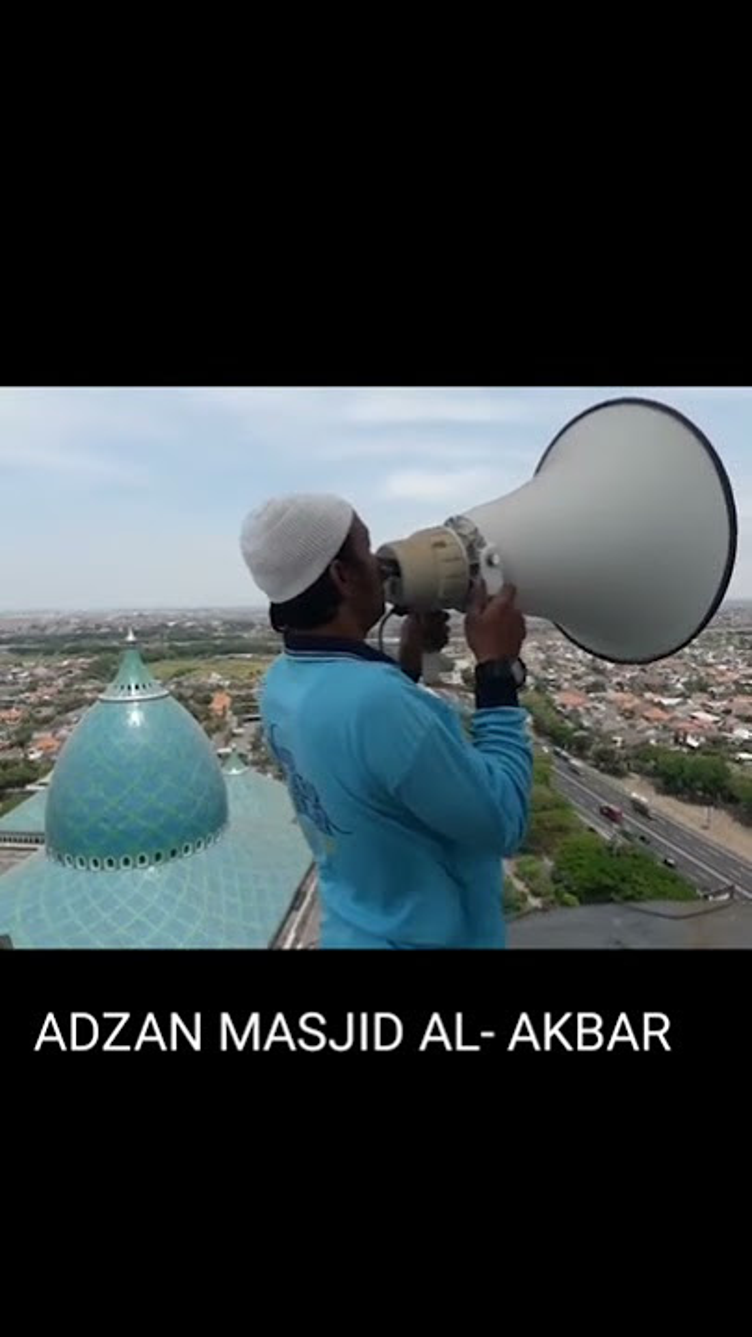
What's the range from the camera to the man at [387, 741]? 1.33 meters
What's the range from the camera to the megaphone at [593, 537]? 1.82 meters
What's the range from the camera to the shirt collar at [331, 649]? 1.47 meters
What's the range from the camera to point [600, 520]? 1.82 meters
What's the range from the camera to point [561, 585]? 1.84 meters
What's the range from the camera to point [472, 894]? 1.52 meters
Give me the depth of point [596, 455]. 1.86 meters
